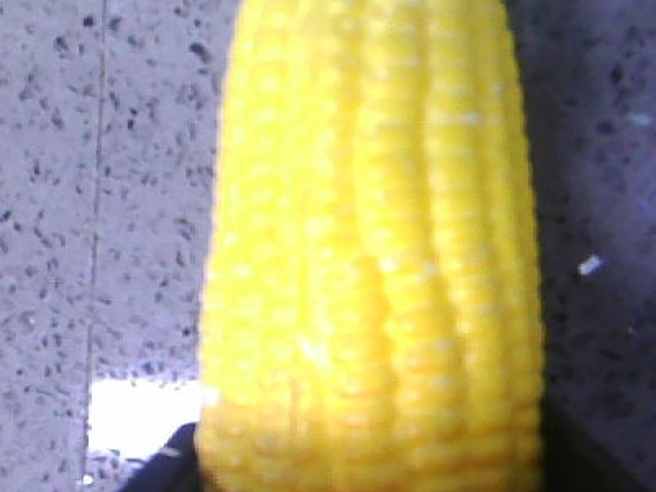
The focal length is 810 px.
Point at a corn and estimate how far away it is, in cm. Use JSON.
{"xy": [373, 333], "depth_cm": 9.2}
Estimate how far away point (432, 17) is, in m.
0.10
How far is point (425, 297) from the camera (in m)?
0.09
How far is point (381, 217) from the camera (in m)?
0.10
